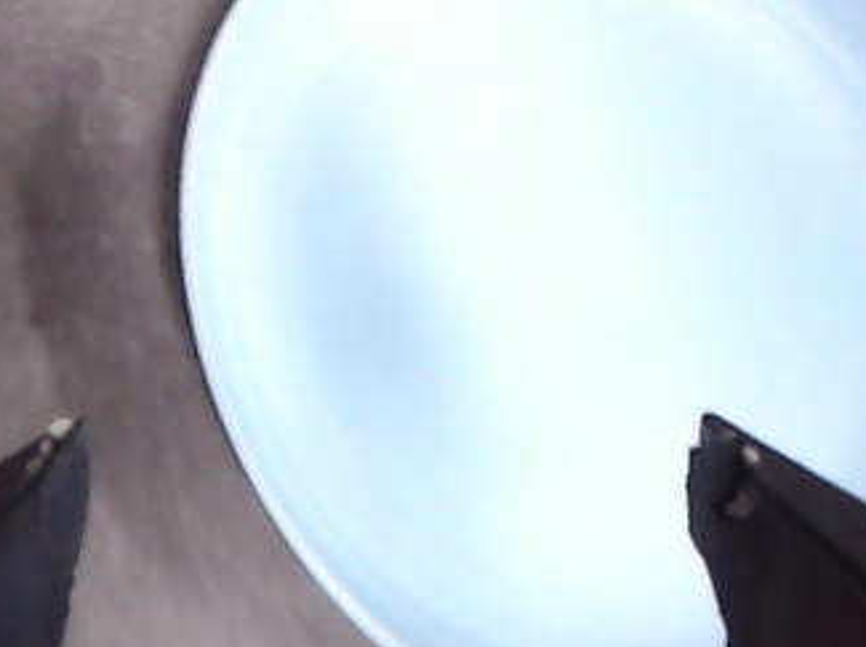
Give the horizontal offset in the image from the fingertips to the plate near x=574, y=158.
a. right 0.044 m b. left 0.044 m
a
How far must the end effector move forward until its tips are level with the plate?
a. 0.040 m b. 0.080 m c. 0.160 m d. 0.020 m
c
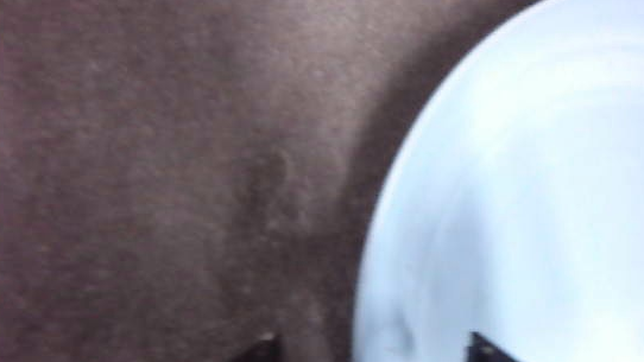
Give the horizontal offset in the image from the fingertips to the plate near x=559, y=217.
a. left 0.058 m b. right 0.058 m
b
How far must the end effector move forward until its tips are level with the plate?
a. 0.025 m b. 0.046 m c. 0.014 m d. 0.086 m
b
